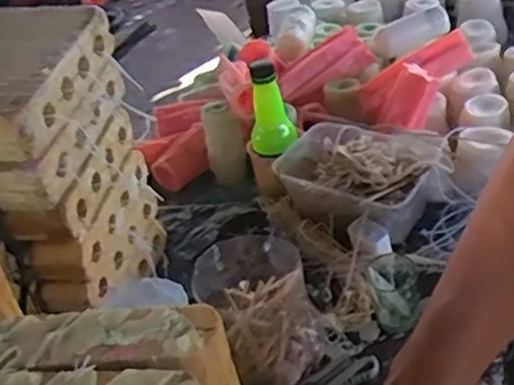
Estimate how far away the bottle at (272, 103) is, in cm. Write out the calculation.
Endpoints: (269, 60), (271, 158)
Physical size ≈ 11.8 cm
Size in pixels = √((271 - 269)² + (158 - 60)²) = 98 px
Focal length ≈ 700 px
Depth = focal length × physical size / size in pixels = 700 × 11.8 / 98 = 84.3 cm
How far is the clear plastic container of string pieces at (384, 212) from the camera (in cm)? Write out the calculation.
Endpoints: (272, 166), (451, 188)
Physical size ≈ 20.9 cm
Size in pixels = √((451 - 272)² + (188 - 166)²) = 180 px
Depth = focal length × physical size / size in pixels = 700 × 20.9 / 180 = 81.3 cm
